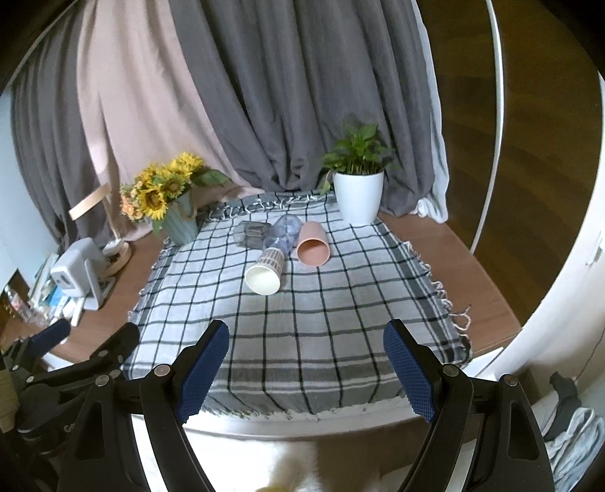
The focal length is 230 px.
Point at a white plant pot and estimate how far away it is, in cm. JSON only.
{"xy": [357, 197], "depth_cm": 58.1}
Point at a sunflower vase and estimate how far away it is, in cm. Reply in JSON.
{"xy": [173, 207], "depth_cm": 58.2}
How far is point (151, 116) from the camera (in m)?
0.53
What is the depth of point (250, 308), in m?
0.46
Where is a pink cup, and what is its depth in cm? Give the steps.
Location: (313, 243)
Endpoints: (313, 221), (313, 267)
Apparent size = 267 − 221 = 46 px
Physical size ≈ 11.2 cm
Distance from the camera = focal length × physical size ÷ apparent size = 230 × 11.2 ÷ 46 = 56.0 cm
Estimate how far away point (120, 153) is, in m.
0.56
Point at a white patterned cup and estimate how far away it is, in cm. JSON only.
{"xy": [264, 273], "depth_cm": 45.4}
